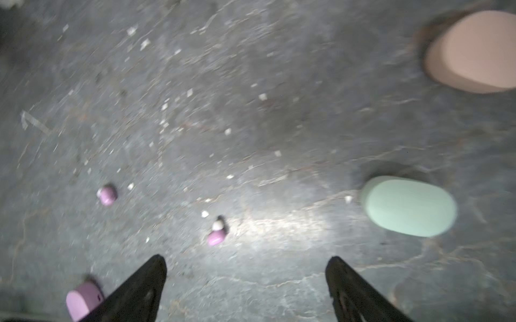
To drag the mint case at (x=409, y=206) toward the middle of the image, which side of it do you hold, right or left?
left

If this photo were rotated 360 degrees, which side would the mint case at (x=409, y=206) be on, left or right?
right

